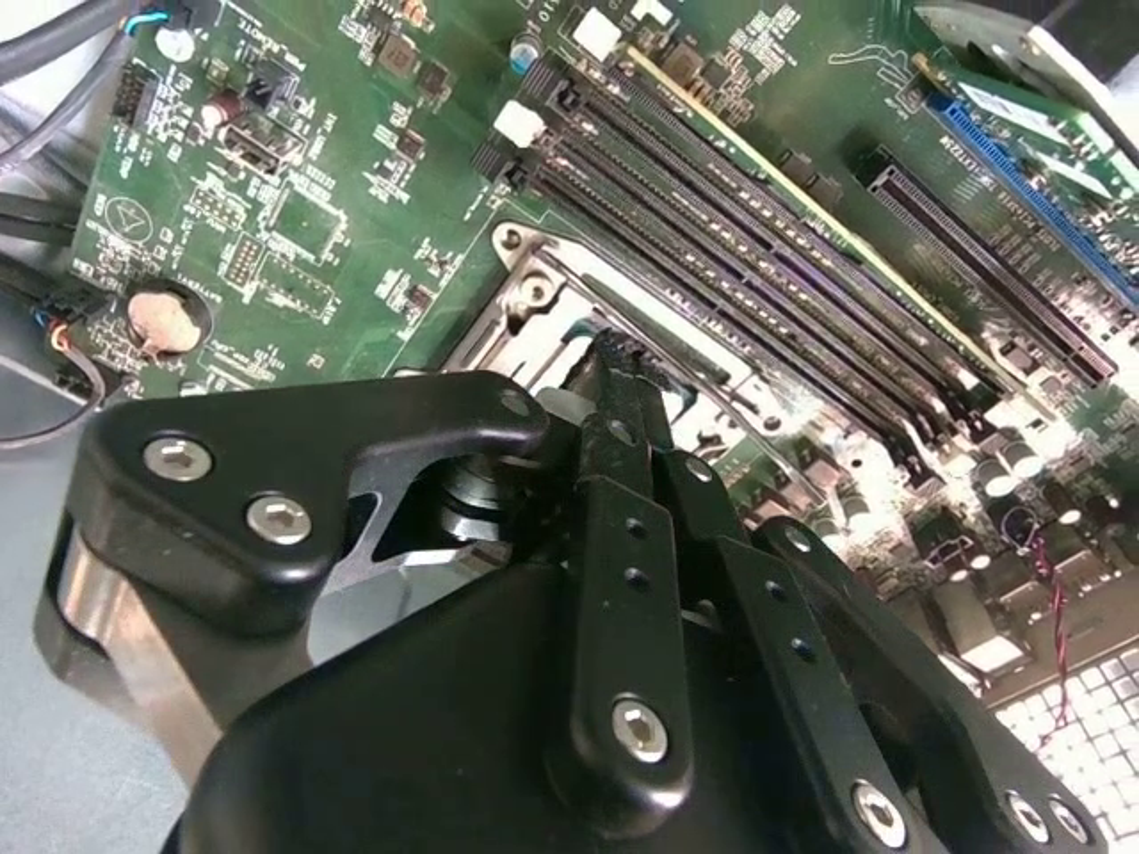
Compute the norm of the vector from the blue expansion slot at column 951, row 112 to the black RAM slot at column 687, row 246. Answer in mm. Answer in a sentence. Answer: A string stretched from the blue expansion slot at column 951, row 112 to the black RAM slot at column 687, row 246 would measure 63 mm.
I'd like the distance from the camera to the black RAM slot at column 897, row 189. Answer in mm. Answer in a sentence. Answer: In this image, the depth of the black RAM slot at column 897, row 189 is roughly 159 mm.
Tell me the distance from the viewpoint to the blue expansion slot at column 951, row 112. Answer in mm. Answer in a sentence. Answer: The z-distance from the camera to the blue expansion slot at column 951, row 112 is 150 mm.
